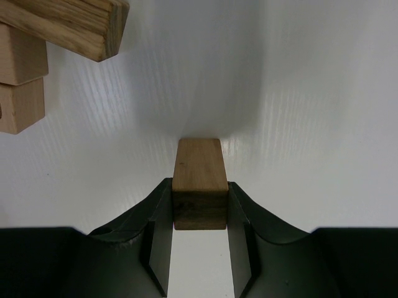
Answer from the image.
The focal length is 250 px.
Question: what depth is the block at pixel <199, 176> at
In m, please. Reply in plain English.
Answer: The distance between the lens and the block at pixel <199, 176> is 0.135 m.

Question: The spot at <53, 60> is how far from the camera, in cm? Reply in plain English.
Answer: The distance between the lens and the spot at <53, 60> is 15.0 cm.

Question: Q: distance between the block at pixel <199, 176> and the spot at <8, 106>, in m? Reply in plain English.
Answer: The straight-line distance between the block at pixel <199, 176> and the spot at <8, 106> is 0.114 m.

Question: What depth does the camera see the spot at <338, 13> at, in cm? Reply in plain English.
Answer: The distance between the lens and the spot at <338, 13> is 13.5 cm.

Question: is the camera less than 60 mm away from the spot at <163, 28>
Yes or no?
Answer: no

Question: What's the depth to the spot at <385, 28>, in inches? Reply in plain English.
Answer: Relative to the camera, the spot at <385, 28> sits at a depth of 5.5 in.

